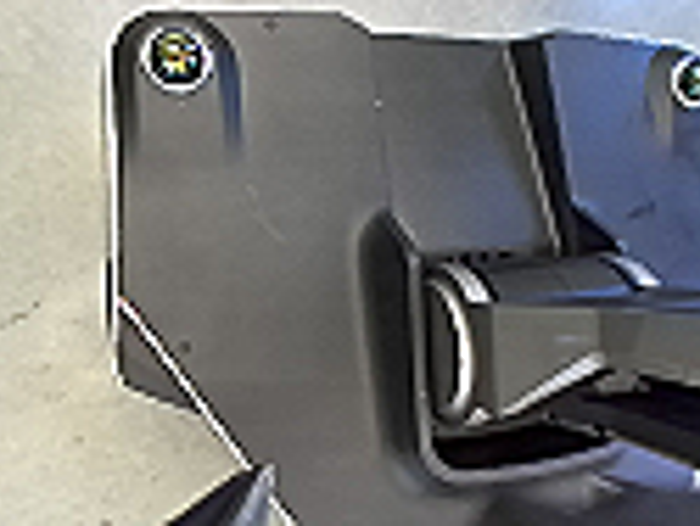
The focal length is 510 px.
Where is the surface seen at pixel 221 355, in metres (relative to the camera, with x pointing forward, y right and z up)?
(0.401, -0.102, -0.073)

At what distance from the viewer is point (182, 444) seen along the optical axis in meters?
0.693

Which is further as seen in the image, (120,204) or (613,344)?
(120,204)

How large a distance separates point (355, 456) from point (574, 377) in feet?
0.592

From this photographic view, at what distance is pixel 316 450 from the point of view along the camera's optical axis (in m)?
0.401

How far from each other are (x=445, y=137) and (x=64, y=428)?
1.981 ft

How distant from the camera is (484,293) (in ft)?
1.217

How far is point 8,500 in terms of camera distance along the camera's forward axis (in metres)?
0.643

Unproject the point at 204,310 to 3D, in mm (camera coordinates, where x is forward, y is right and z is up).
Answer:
(405, -117, -38)

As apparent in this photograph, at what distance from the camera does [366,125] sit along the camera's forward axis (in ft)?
1.516

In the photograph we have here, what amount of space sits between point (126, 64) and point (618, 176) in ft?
1.597

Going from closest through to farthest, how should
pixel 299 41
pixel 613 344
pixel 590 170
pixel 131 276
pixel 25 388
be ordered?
pixel 613 344
pixel 131 276
pixel 299 41
pixel 590 170
pixel 25 388

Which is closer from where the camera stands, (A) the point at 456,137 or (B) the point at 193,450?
(A) the point at 456,137

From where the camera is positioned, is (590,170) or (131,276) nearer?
(131,276)

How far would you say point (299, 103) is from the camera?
44.9 centimetres

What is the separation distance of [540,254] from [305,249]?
0.817 ft

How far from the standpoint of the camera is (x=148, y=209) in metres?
0.407

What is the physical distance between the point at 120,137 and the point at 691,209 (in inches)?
22.82

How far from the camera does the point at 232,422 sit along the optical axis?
39.3 centimetres

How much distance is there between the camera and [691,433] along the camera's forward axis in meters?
0.260

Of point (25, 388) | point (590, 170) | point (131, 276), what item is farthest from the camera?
point (25, 388)

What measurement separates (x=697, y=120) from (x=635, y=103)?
83 millimetres

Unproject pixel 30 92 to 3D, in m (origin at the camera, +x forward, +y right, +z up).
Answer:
(0.650, -0.413, 0.221)
